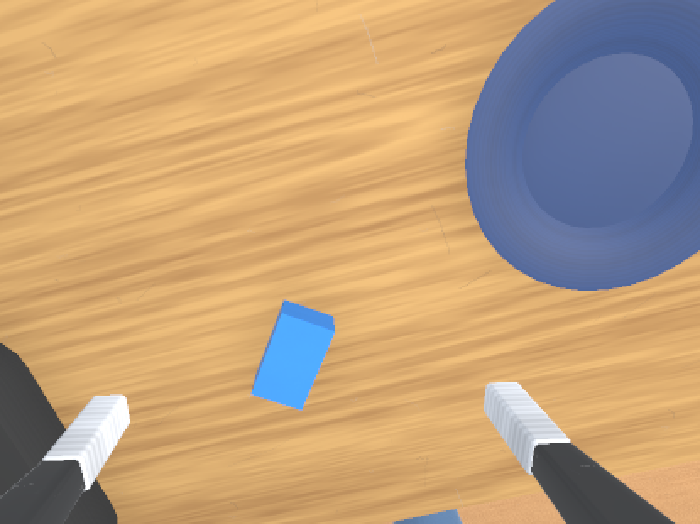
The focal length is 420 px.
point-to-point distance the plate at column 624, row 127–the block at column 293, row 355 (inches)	9.3
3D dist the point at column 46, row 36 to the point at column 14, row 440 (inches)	9.6
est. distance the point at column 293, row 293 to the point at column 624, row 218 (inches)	8.3
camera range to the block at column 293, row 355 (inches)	10.4
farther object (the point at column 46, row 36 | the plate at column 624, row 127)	plate at column 624, row 127
